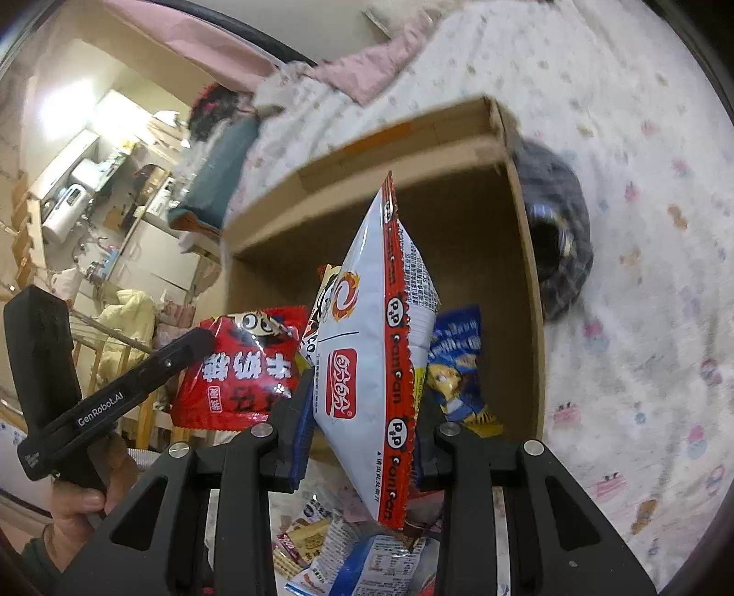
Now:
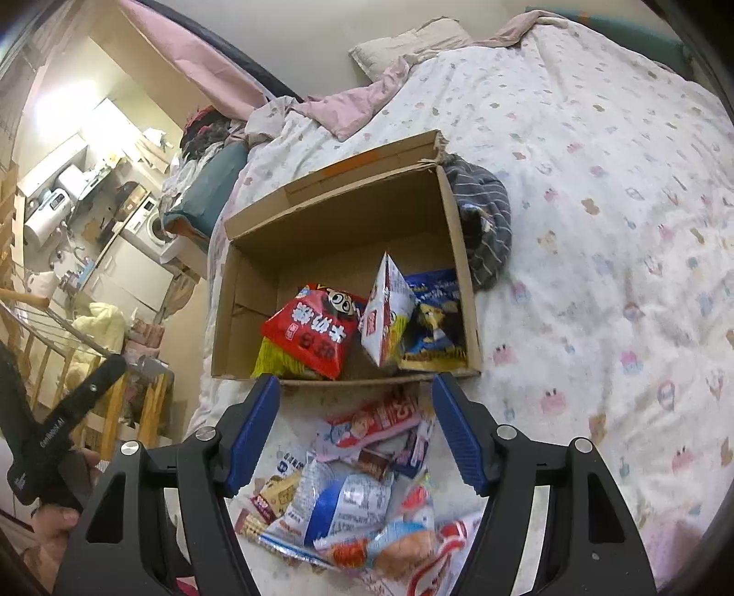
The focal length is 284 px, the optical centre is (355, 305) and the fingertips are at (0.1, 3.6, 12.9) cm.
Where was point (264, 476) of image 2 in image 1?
[291, 514]
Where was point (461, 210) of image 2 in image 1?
[530, 216]
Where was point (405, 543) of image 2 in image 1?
out of view
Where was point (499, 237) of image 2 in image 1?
[580, 260]
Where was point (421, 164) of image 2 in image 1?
[480, 156]
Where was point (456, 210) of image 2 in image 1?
[526, 219]
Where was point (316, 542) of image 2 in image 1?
out of view
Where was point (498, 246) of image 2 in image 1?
[577, 273]
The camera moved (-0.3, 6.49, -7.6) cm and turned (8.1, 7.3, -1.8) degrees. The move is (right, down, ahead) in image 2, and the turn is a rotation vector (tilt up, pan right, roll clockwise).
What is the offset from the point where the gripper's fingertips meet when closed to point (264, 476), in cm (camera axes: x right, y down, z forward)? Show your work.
In image 1: (291, 514)
Lens distortion: too large to triangulate
Depth by eye ≈ 28.4 cm
Right of the camera ≈ -11.0 cm
Down from the camera ≈ 20.6 cm
Offset = (right, down, depth) − fingertips = (-11.0, 20.6, 28.4) − (0.1, 3.6, 12.9) = (-11.1, 17.0, 15.5) cm
Would the fingertips close on that exact spot? no
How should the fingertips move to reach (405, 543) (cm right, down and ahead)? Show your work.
In image 1: out of view, so can't triangulate
Depth by eye ≈ 13.1 cm
Right of the camera ≈ 3.2 cm
Down from the camera ≈ 15.3 cm
Offset = (right, down, depth) − fingertips = (3.2, 15.3, 13.1) − (0.1, 3.6, 12.9) = (3.1, 11.7, 0.2) cm
Would the fingertips close on that exact spot? no
